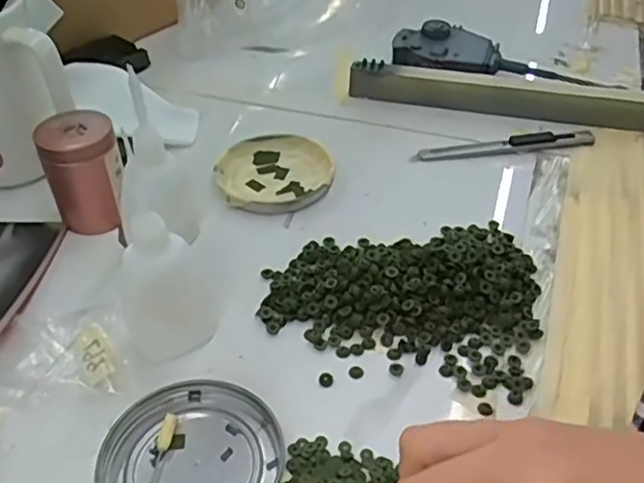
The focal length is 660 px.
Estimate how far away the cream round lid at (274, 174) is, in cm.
45.3
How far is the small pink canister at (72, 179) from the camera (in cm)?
40.2
